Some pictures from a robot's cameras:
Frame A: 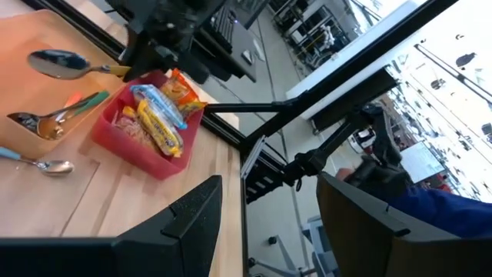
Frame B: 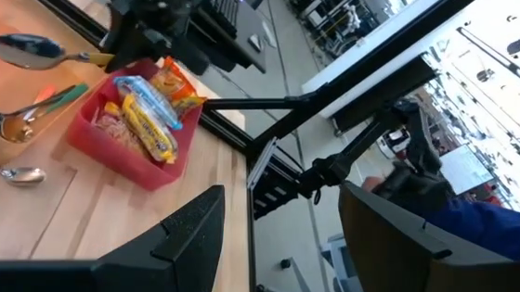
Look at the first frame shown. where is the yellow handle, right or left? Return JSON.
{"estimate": "left"}
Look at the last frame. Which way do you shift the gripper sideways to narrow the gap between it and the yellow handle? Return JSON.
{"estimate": "left"}
